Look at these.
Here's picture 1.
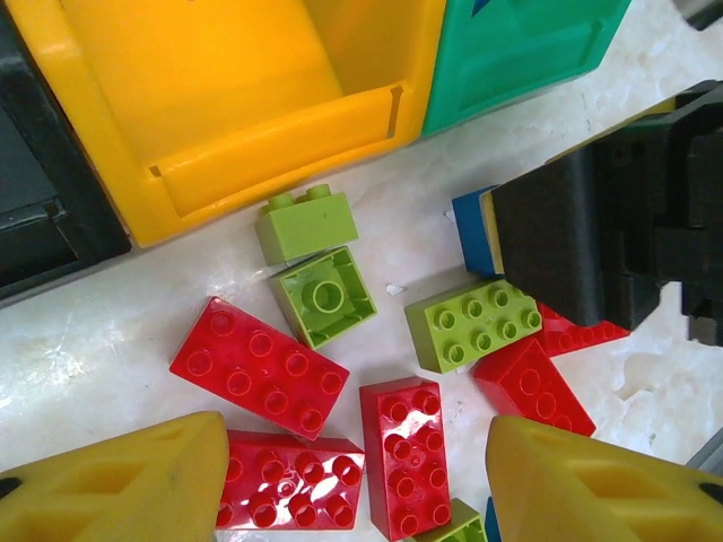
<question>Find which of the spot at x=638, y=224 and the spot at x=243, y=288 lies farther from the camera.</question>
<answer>As for the spot at x=638, y=224 and the spot at x=243, y=288, the farther away is the spot at x=243, y=288.</answer>
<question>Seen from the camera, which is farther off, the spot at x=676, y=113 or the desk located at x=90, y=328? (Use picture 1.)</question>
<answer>Of the spot at x=676, y=113 and the desk located at x=90, y=328, the more distant from the viewpoint is the desk located at x=90, y=328.</answer>
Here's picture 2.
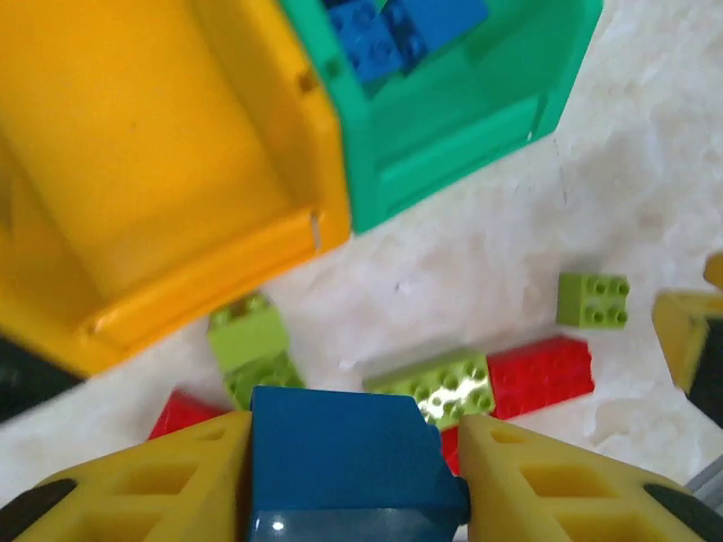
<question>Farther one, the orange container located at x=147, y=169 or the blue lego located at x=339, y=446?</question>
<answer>In terms of distance to the camera, between the orange container located at x=147, y=169 and the blue lego located at x=339, y=446 the larger belongs to the orange container.</answer>
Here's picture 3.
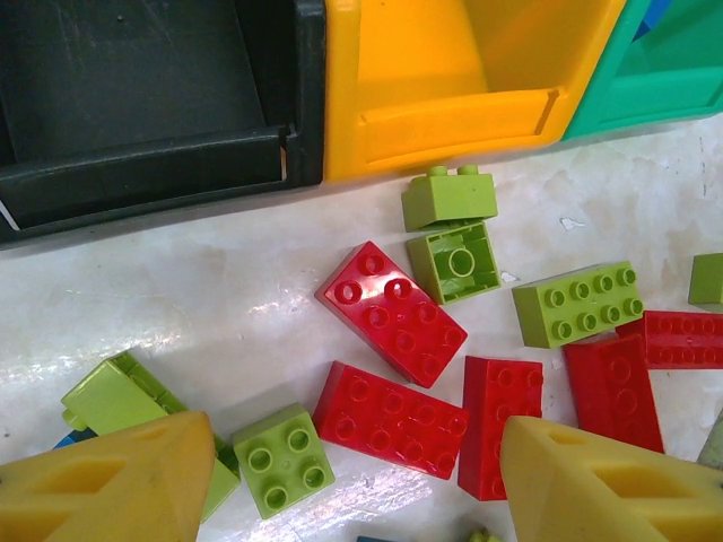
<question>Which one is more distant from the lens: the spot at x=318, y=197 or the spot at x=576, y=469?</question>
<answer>Between the spot at x=318, y=197 and the spot at x=576, y=469, the one lying at greater depth is the spot at x=318, y=197.</answer>
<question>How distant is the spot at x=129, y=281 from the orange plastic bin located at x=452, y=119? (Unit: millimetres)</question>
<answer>The actual distance between the orange plastic bin located at x=452, y=119 and the spot at x=129, y=281 is close to 148 mm.</answer>
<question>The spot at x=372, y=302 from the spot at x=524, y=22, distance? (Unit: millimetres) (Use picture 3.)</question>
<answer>The segment joining the spot at x=372, y=302 and the spot at x=524, y=22 has a length of 148 mm.</answer>
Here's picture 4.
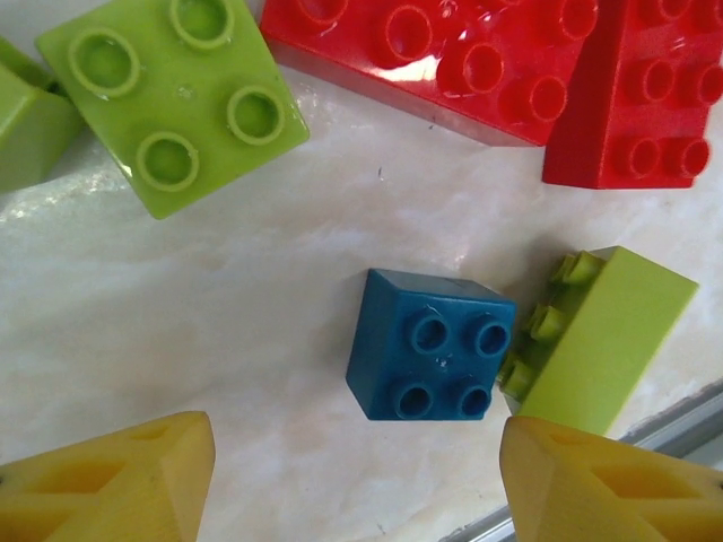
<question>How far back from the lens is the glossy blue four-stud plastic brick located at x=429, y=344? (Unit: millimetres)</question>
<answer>From the lens, the glossy blue four-stud plastic brick located at x=429, y=344 is about 99 mm away.</answer>
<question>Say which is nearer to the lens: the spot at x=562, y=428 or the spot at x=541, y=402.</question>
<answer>Between the spot at x=541, y=402 and the spot at x=562, y=428, the nearer to the camera turns out to be the spot at x=562, y=428.</answer>
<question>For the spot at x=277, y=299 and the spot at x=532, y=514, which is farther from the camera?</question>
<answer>When the spot at x=277, y=299 and the spot at x=532, y=514 are compared by camera distance, the farther is the spot at x=277, y=299.</answer>
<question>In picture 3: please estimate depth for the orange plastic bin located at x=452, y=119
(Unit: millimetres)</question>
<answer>From where the picture was taken, the orange plastic bin located at x=452, y=119 is about 182 mm away.</answer>
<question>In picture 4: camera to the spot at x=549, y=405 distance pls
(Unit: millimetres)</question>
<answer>The distance between the lens and the spot at x=549, y=405 is 108 mm.</answer>
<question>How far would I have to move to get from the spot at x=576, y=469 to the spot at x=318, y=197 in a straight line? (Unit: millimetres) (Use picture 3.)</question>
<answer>Straight-line distance, the spot at x=576, y=469 to the spot at x=318, y=197: 162 mm.</answer>
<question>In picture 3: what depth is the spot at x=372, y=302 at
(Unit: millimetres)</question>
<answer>The depth at the spot at x=372, y=302 is 190 mm.</answer>
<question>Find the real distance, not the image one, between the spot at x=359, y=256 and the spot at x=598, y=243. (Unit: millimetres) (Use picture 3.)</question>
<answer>The 3D distance between the spot at x=359, y=256 and the spot at x=598, y=243 comes to 153 mm.</answer>
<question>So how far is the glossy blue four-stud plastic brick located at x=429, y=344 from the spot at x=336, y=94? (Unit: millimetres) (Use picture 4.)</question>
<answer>The direct distance between the glossy blue four-stud plastic brick located at x=429, y=344 and the spot at x=336, y=94 works out to 59 mm.</answer>
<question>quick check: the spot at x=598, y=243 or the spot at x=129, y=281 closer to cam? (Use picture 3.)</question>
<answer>Weighing the spot at x=598, y=243 against the spot at x=129, y=281 for camera distance, the nearer is the spot at x=129, y=281.</answer>
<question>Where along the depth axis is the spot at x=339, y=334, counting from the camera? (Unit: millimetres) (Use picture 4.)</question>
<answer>The spot at x=339, y=334 lies at roughly 114 mm from the camera.</answer>
